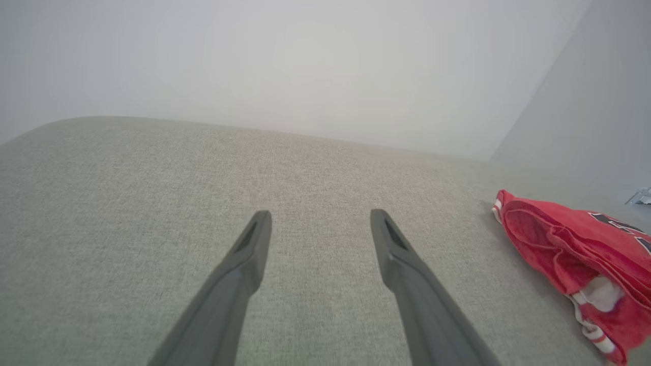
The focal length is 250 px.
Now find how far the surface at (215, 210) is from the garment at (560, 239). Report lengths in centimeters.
~30.7cm
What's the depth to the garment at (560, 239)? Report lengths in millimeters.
210mm or so.
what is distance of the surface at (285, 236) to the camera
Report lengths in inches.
Roughly 8.5in.
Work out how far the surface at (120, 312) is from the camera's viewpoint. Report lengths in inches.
Somewhere near 5.8in.
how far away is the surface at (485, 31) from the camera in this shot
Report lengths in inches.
The camera is 20.6in from the surface at (485, 31).
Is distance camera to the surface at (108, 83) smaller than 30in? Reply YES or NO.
YES
